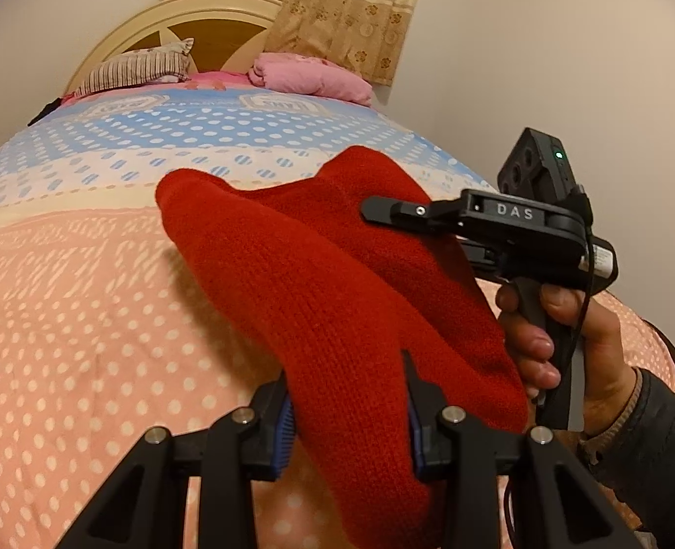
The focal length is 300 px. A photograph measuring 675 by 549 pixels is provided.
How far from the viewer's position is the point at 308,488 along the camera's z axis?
0.15 meters

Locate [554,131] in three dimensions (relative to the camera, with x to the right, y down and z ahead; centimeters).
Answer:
(100.9, -68.2, 101.6)

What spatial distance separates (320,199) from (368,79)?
1.86 metres

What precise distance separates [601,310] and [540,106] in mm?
1484

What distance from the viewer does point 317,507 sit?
142 millimetres

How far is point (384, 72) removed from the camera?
5.323 ft

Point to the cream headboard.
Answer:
(209, 11)

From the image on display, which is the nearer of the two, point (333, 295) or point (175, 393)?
point (333, 295)

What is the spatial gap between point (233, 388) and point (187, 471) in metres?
0.14

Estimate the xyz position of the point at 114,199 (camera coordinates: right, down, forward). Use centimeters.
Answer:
(-30.3, -10.3, 31.6)

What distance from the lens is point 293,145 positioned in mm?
590

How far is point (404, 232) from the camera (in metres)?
0.20

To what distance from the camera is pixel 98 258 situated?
242 millimetres

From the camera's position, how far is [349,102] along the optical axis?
4.121ft

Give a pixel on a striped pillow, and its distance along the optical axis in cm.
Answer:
[136,70], 95.6 cm

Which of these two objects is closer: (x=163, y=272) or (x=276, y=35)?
(x=163, y=272)

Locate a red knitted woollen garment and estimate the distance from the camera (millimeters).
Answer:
[327,290], 108 millimeters

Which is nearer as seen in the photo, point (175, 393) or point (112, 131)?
point (175, 393)

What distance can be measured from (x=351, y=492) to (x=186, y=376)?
0.16 metres

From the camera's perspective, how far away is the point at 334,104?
1.12 metres
